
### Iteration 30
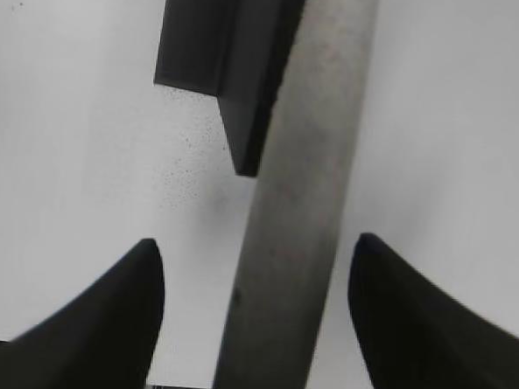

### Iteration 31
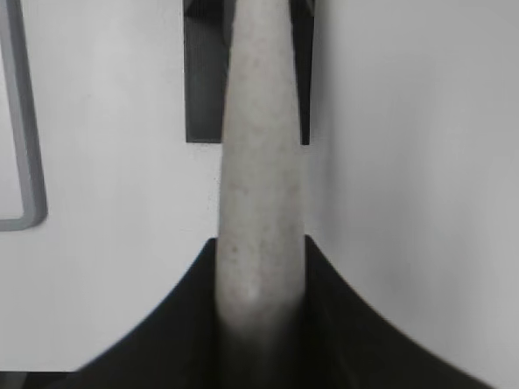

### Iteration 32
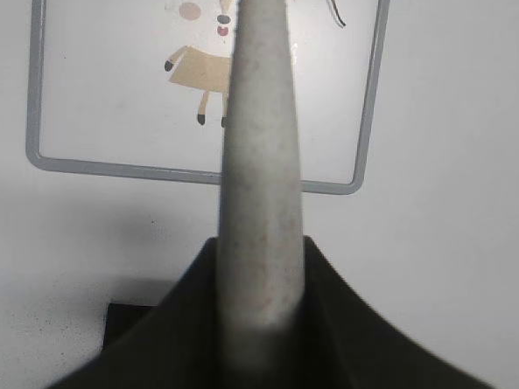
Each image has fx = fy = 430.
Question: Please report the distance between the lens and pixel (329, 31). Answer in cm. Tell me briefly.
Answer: 28.5 centimetres.

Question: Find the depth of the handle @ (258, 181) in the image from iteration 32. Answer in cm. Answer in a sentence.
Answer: It's roughly 9.1 centimetres from the lens.

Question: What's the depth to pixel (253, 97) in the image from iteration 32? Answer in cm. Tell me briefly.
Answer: Roughly 9.4 centimetres.

